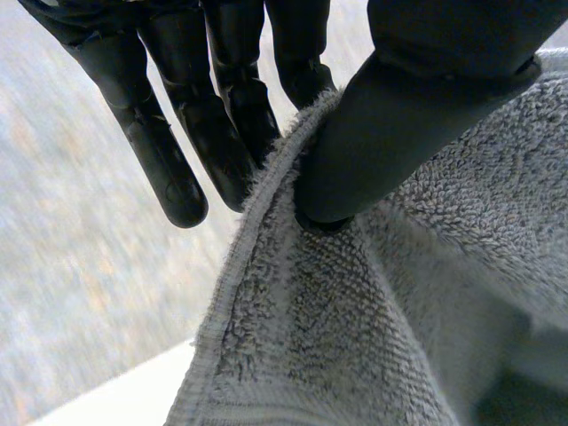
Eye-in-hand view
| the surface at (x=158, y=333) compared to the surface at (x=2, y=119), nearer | the surface at (x=2, y=119) |
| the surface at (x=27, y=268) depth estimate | 55.6 centimeters |
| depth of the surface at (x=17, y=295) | 55.3 centimeters |
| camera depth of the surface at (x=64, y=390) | 58.6 centimeters |
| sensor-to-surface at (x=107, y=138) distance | 58.6 centimeters |
